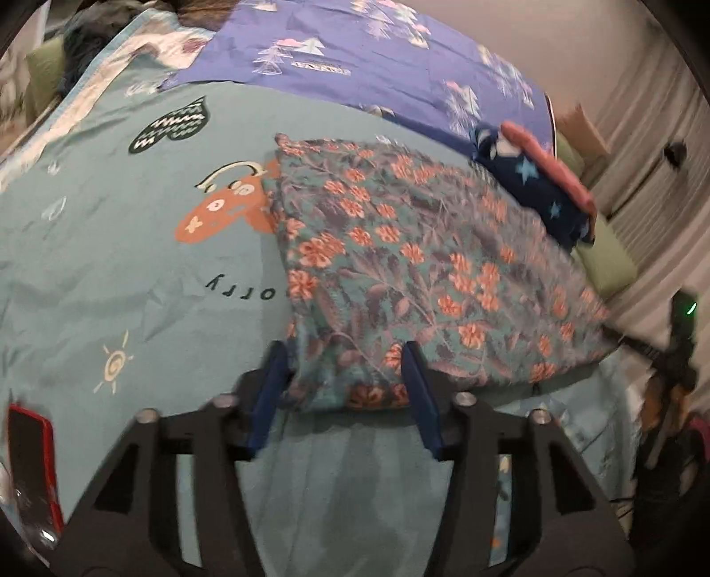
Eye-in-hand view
camera distance: the spot at x=124, y=277 less than the spot at x=554, y=147? -> yep
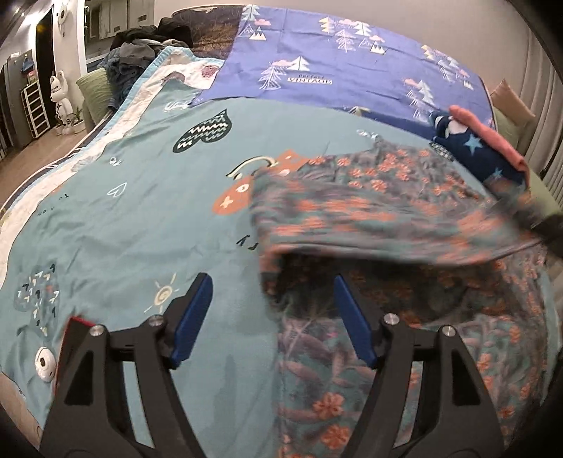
camera distance: the spot at x=185, y=97 less than the spot at x=310, y=148? -> nope
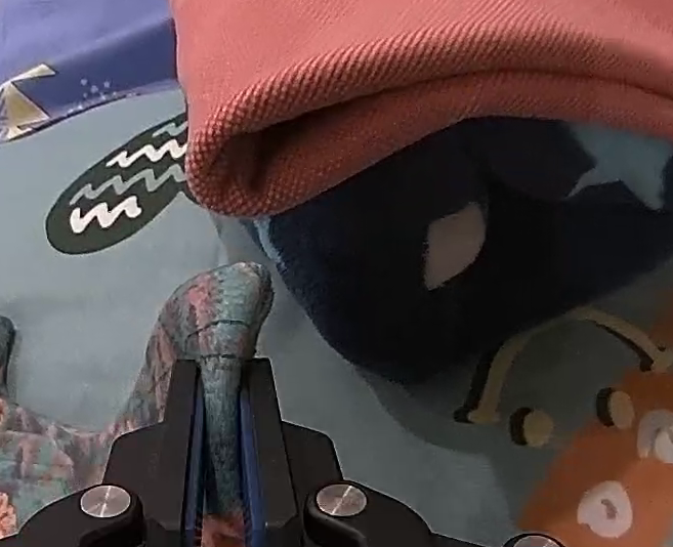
camera distance: the spot at x=196, y=57 less than the spot at x=632, y=352? -> yep
